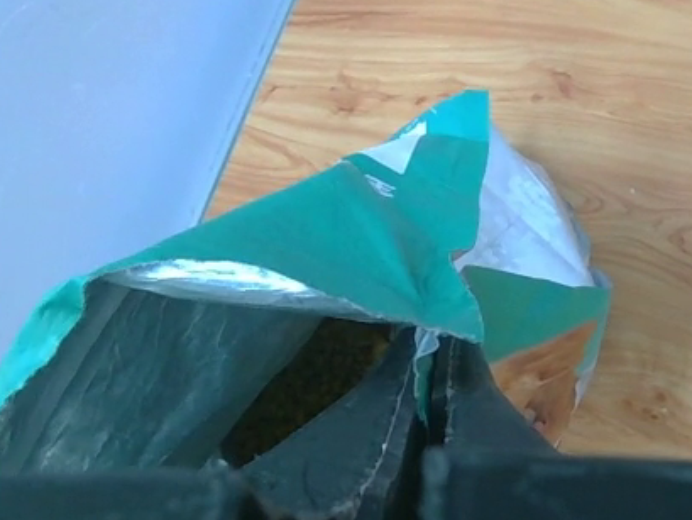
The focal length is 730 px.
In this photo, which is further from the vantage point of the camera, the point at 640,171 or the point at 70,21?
the point at 70,21

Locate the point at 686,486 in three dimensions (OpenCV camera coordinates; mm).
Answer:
(16, 10, 31)

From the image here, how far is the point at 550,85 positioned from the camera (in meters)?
0.487

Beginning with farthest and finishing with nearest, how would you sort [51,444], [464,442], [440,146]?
[440,146]
[51,444]
[464,442]

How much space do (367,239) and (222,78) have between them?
2.050 ft

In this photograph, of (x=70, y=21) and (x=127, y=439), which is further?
(x=70, y=21)

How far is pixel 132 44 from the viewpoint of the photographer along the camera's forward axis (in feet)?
2.157

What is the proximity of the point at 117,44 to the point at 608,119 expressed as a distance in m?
0.420

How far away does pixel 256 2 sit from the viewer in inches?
28.96

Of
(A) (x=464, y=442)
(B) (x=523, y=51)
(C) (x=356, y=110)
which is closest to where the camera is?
(A) (x=464, y=442)

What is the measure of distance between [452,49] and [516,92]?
0.073 meters

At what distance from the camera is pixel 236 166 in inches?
25.59

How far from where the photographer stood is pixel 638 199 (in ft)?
1.392

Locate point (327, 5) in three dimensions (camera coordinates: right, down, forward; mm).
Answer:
(-14, -223, 646)

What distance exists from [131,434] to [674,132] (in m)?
0.391

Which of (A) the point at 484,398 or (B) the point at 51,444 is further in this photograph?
(B) the point at 51,444

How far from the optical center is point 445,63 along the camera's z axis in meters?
0.548

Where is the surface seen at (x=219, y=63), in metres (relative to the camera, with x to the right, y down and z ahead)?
(-0.118, -0.189, 0.722)

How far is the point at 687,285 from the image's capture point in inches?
15.40

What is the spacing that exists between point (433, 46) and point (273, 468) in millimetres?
520

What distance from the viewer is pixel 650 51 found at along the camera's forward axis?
1.473ft

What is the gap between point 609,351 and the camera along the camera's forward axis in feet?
1.335

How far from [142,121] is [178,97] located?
41 mm
